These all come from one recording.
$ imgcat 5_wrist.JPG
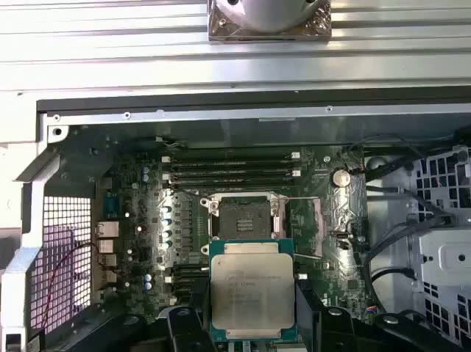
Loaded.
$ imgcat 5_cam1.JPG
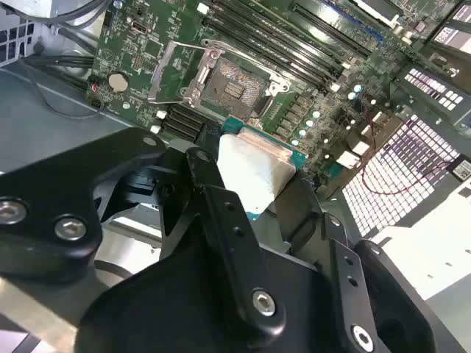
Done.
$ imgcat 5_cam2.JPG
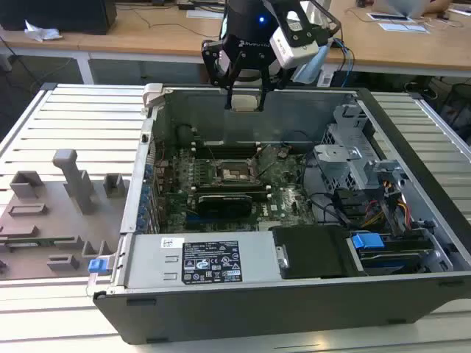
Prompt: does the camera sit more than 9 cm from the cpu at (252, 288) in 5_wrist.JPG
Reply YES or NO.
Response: YES

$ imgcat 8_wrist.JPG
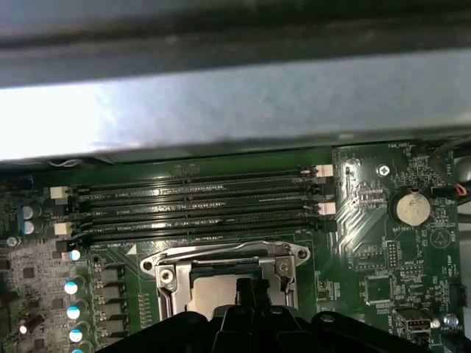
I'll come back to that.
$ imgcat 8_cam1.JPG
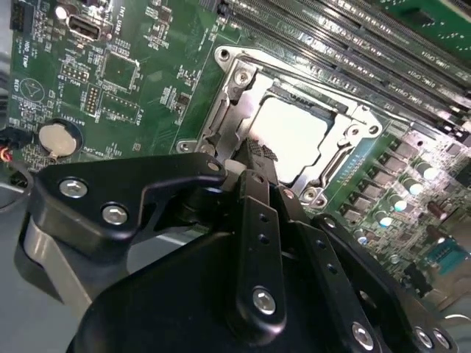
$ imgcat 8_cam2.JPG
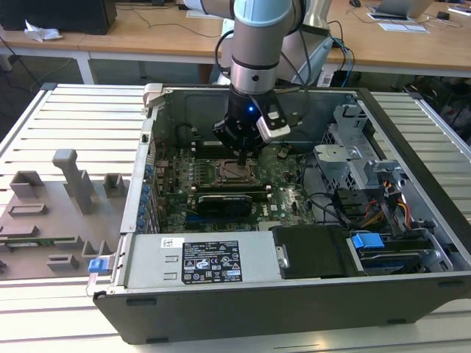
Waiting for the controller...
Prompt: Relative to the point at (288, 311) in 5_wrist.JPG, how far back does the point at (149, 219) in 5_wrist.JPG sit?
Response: 19.3 cm

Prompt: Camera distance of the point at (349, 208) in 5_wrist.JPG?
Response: 33.9 cm

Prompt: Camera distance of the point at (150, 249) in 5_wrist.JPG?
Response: 34.0 cm

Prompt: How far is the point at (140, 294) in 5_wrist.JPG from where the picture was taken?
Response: 33.6 cm

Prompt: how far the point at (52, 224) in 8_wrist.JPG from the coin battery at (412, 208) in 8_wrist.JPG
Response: 21.6 cm

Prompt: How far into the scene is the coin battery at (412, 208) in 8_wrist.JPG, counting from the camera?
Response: 16.9 cm

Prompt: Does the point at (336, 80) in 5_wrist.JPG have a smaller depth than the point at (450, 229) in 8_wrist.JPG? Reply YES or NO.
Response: NO

